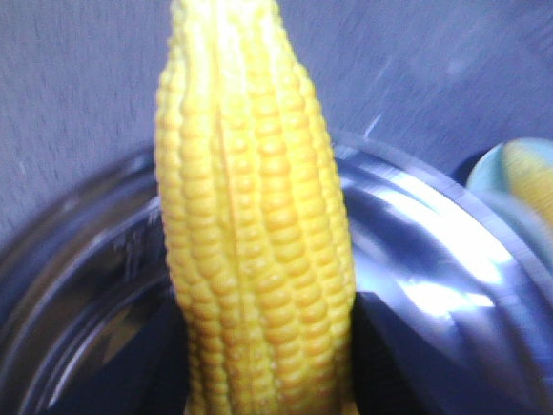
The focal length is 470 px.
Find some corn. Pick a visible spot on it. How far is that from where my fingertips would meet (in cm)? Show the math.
Where the fingertips would meet: pixel (268, 325), depth ≈ 12.0 cm
Corn: pixel (254, 214), depth ≈ 9.9 cm
Forward = object depth - fingertip depth = 9.9 - 12.0 = -2.1 cm
Right of the fingertips ≈ -0.3 cm
Down from the fingertips ≈ -2.9 cm
Total distance = sqrt(forward^2 + right^2 + down^2) = sqrt((-2.1)^2 + (-0.3)^2 + (-2.9)^2) = 3.6 cm
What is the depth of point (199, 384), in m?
0.078
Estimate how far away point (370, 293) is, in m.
0.119
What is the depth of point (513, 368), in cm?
17.9
